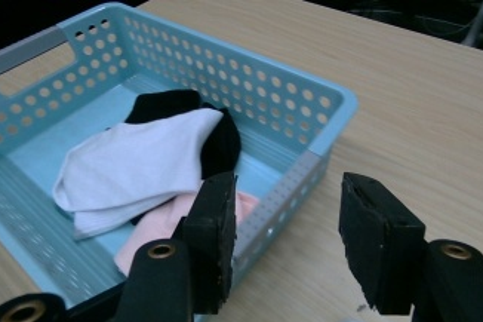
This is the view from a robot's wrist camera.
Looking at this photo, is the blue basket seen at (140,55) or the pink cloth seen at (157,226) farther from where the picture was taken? The blue basket
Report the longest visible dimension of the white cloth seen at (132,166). 0.141 m
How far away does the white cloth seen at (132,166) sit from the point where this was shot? 0.254 m
